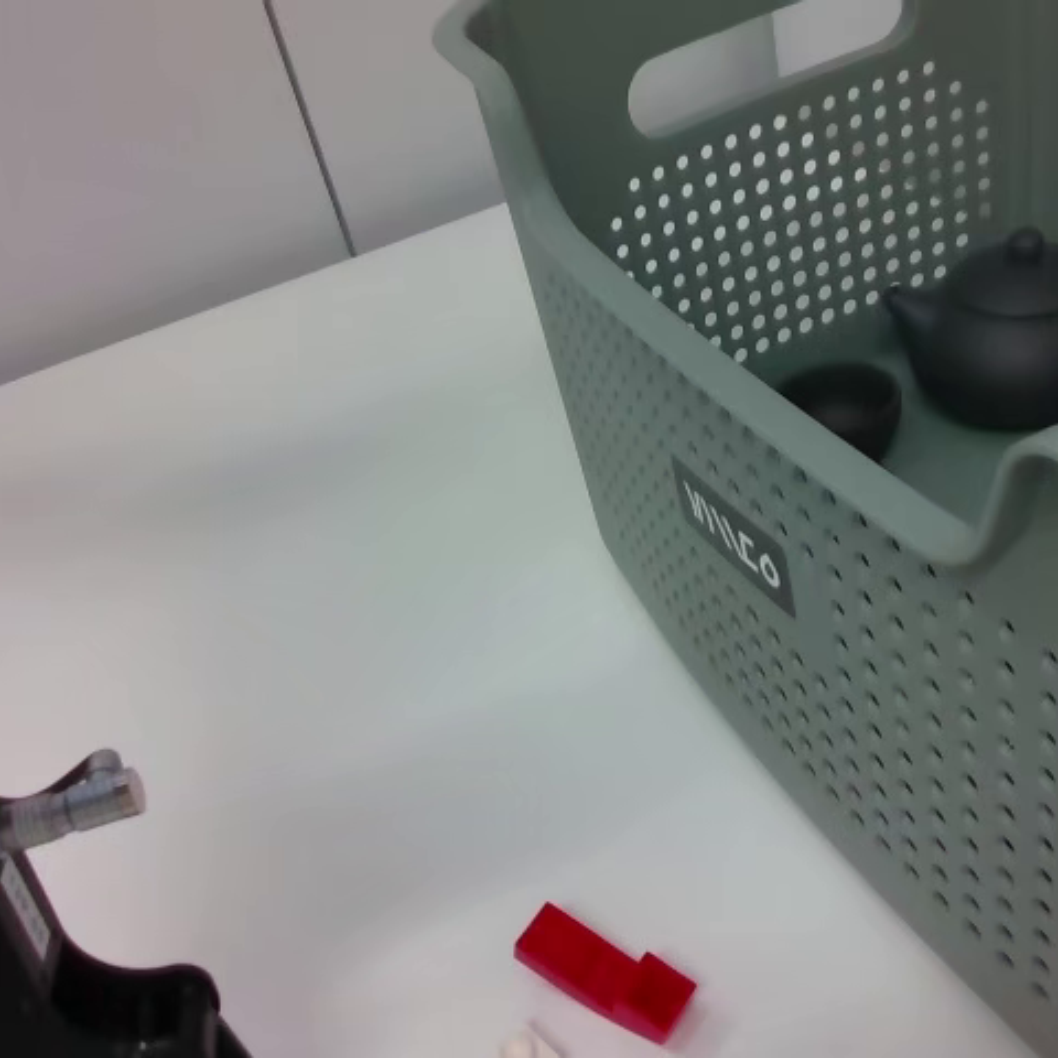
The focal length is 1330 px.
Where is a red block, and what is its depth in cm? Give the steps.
Pixel: (605, 973)
Opposite edges: (526, 929), (684, 1015)
Apparent size = √((684 - 526)² + (1015 - 929)²) = 180 px
Real size ≈ 5.0 cm
Distance from the camera = focal length × real size / apparent size = 1330 × 5.0 / 180 = 36.9 cm
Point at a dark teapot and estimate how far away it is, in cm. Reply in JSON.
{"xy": [1034, 329], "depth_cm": 48.1}
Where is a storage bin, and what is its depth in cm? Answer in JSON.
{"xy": [836, 662], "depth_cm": 30.7}
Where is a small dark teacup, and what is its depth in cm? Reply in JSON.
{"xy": [840, 404], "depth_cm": 51.0}
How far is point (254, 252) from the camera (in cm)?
74.2
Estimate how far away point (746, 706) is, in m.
0.383
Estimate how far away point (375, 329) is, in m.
0.668
